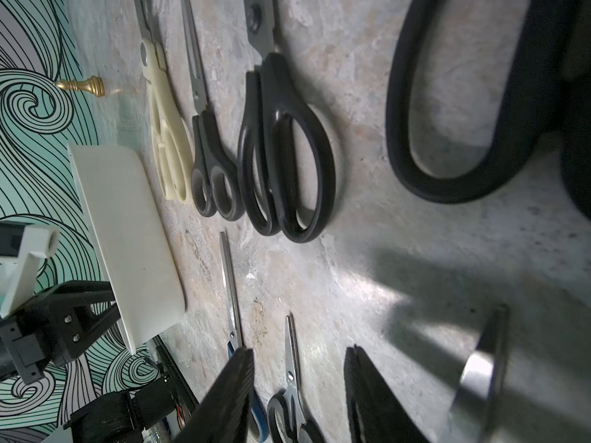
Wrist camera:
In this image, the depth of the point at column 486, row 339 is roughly 0.071 m.
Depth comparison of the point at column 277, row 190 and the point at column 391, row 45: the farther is the point at column 277, row 190.
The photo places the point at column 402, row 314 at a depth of 0.092 m.
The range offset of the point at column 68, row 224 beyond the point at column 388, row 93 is 0.506 m.
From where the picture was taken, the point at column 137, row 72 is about 0.250 m away.
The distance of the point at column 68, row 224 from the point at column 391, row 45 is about 0.750 m.
